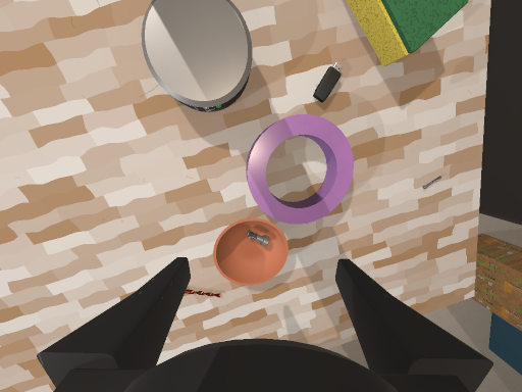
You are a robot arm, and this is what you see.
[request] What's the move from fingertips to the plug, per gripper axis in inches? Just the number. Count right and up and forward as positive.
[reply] (2.5, 4.3, 5.6)
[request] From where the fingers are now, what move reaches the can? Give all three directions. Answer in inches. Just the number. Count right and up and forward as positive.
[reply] (-2.0, 4.8, 3.9)
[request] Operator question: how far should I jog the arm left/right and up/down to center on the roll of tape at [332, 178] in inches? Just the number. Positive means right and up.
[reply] (3.0, 0.6)
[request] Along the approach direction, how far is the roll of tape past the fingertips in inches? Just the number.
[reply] 4.9
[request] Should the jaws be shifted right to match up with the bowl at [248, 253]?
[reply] no
